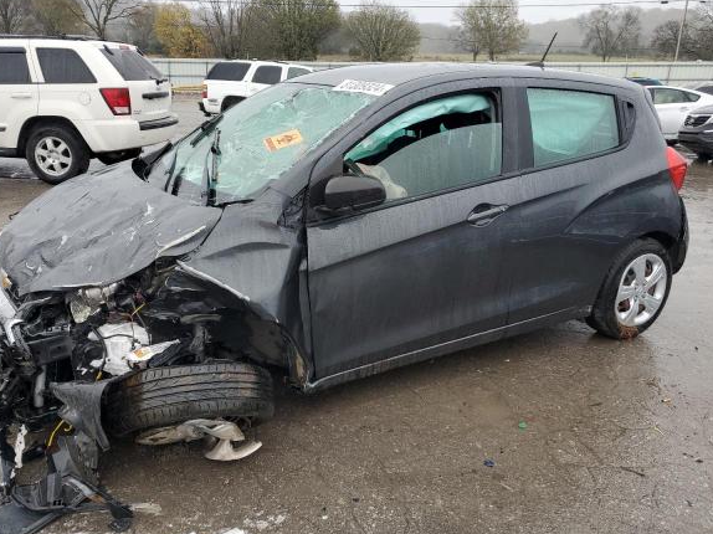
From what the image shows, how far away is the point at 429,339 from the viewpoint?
10.7ft

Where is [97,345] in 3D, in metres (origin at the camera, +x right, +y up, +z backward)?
(-1.05, -0.32, -2.60)

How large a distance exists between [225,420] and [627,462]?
1843 mm

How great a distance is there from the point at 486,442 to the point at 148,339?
5.37 ft

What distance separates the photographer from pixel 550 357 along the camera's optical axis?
13.3ft

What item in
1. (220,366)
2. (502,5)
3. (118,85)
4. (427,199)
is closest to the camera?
(220,366)

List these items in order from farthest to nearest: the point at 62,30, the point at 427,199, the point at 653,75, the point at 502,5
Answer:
the point at 502,5 → the point at 62,30 → the point at 653,75 → the point at 427,199

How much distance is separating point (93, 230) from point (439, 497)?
1.94 metres

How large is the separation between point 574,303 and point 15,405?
2.99 meters

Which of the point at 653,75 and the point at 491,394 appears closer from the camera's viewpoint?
the point at 491,394

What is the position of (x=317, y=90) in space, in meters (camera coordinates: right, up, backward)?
(-0.22, 0.98, -3.58)

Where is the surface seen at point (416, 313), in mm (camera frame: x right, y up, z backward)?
(293, -227, -3167)

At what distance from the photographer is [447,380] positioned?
3.68m

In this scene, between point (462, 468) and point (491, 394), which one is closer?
point (462, 468)

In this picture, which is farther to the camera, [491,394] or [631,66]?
[631,66]

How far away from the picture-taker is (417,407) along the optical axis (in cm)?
338

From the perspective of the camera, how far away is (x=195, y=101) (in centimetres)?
2648

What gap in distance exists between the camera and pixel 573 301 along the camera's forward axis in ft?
12.6

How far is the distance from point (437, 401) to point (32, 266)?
2.09 m

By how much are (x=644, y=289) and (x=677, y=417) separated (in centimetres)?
101

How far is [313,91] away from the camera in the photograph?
11.8 ft

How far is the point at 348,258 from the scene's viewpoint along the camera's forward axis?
2.89 m

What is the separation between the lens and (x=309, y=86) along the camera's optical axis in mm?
3680
